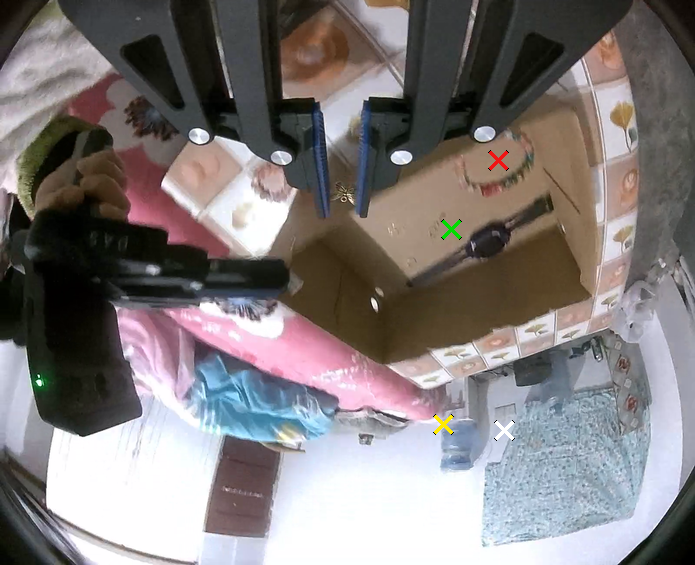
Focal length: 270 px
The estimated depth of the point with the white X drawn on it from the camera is 57 inches.
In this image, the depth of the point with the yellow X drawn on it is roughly 68 inches.
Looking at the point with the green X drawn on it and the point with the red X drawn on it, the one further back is the point with the green X drawn on it.
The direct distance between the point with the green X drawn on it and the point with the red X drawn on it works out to 4 inches.
